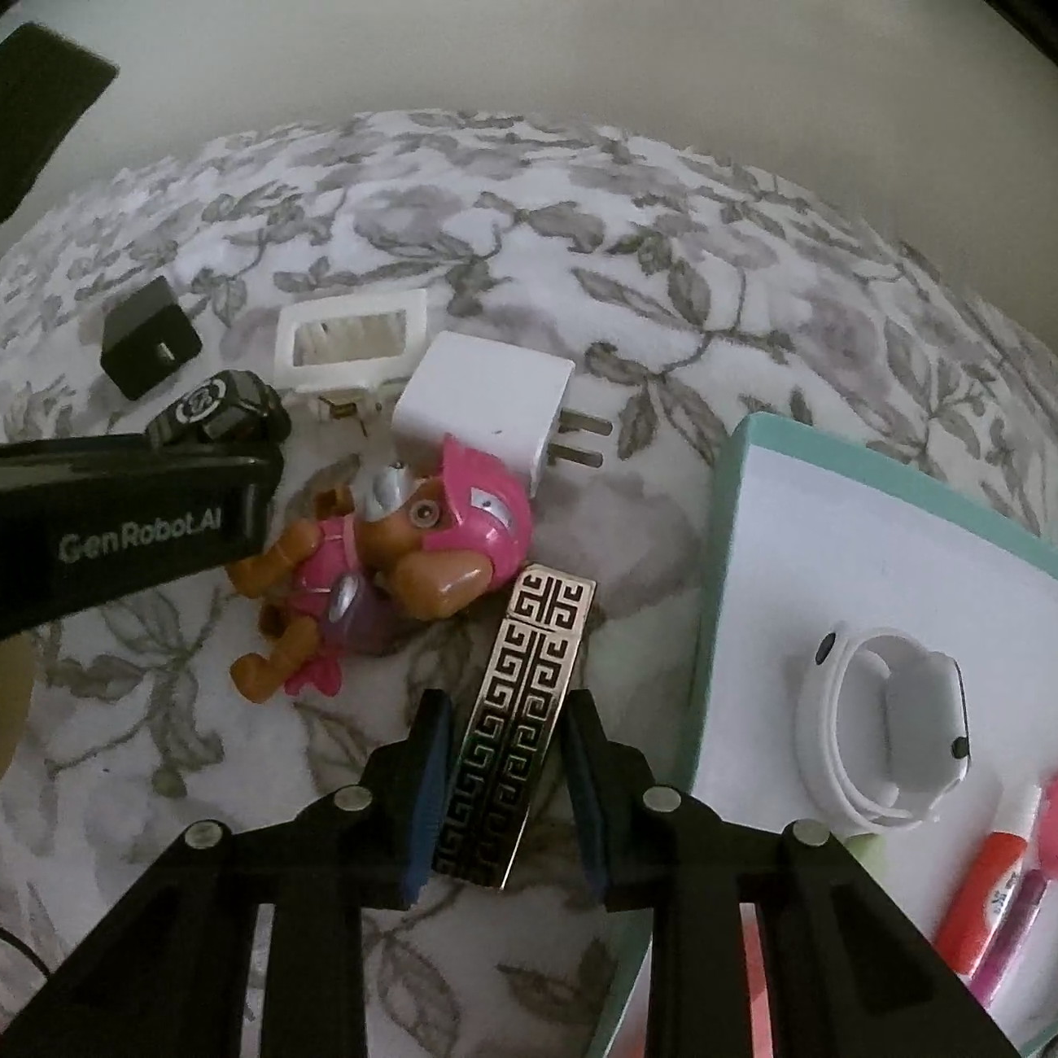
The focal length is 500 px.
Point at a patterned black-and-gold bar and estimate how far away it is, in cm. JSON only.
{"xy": [525, 684], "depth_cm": 11.3}
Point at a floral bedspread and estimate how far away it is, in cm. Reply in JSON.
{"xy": [701, 291], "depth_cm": 17.3}
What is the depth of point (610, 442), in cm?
15.2
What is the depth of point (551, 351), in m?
0.165
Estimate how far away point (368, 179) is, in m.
0.224
